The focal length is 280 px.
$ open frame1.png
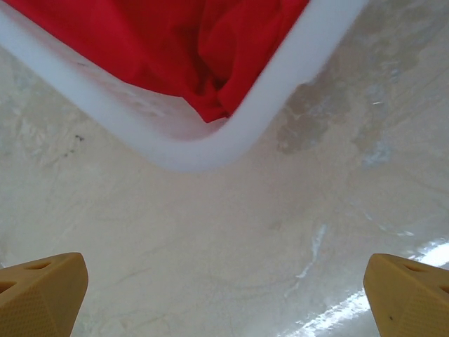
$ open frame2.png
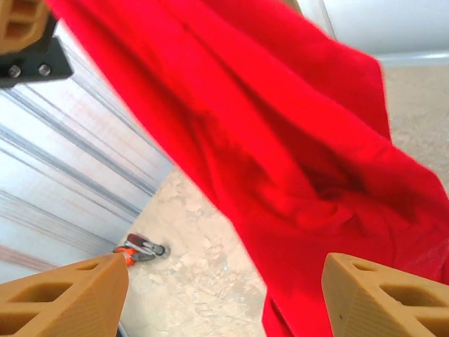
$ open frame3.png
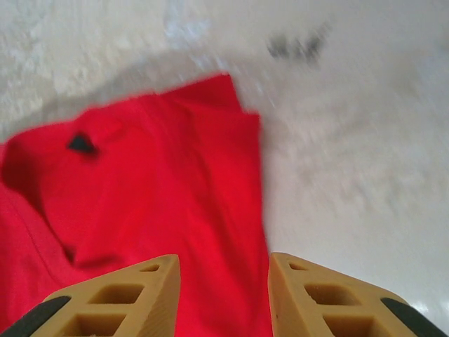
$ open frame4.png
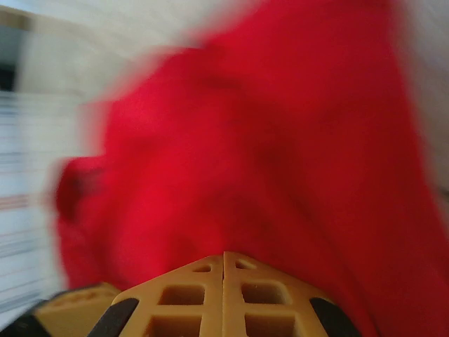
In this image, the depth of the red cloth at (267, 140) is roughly 9.1 cm.
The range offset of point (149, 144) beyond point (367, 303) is 5.2 cm.
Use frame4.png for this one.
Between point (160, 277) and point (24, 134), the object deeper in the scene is point (24, 134).
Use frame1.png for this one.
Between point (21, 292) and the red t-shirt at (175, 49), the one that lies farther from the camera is the red t-shirt at (175, 49).
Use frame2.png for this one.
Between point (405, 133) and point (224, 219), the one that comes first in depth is point (405, 133).
